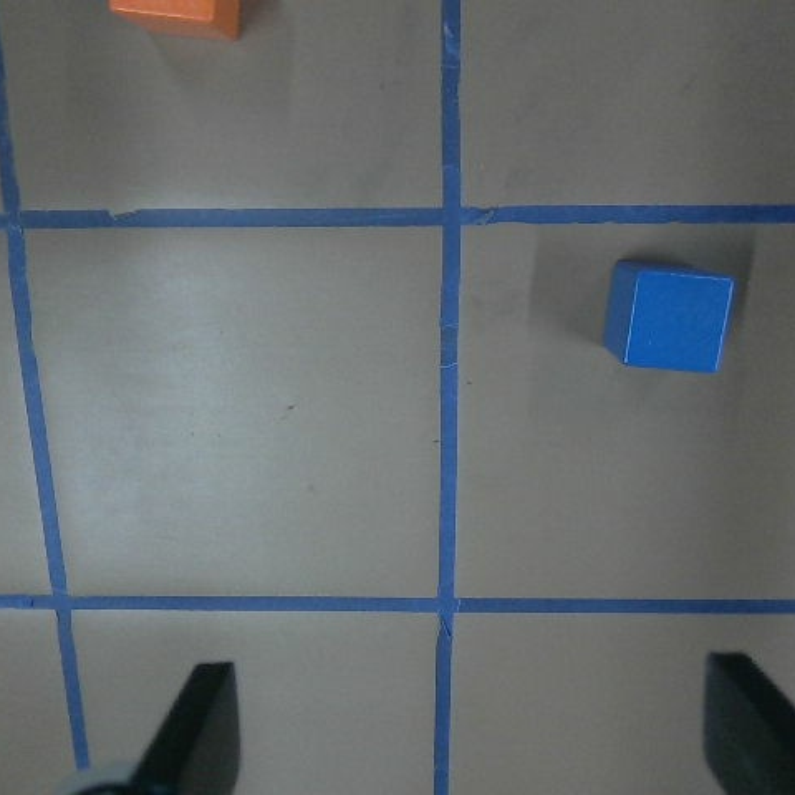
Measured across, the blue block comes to 6 cm.
